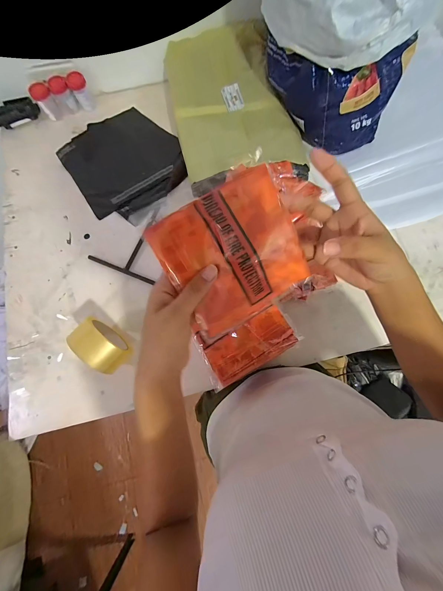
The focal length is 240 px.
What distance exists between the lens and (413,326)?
271mm

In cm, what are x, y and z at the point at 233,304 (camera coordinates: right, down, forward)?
(1.2, 0.9, 23.7)

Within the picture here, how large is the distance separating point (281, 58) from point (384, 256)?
0.493 meters

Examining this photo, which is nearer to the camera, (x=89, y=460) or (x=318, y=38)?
(x=318, y=38)

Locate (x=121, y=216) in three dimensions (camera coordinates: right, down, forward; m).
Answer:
(-0.231, -0.182, 0.553)

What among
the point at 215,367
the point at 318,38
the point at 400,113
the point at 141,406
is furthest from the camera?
the point at 400,113

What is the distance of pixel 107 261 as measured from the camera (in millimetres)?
532

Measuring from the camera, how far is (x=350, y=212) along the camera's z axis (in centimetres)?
23.3

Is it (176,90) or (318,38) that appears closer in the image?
(318,38)

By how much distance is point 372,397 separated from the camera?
2.776 feet

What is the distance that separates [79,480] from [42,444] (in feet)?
0.836

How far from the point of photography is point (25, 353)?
485 mm

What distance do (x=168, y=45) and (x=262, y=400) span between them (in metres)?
0.811

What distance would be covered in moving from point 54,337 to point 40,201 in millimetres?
335

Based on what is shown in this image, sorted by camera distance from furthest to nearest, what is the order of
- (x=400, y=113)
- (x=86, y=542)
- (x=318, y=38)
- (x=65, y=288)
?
(x=86, y=542)
(x=400, y=113)
(x=65, y=288)
(x=318, y=38)

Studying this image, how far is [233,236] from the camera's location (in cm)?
21.8

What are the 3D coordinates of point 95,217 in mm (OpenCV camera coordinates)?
(-293, -181, 558)

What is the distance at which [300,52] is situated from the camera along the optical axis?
0.427 metres

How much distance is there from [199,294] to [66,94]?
71.5 centimetres

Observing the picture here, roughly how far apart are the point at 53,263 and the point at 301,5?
640 mm

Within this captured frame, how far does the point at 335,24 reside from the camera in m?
0.356

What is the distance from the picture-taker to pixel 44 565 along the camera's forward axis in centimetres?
104.7
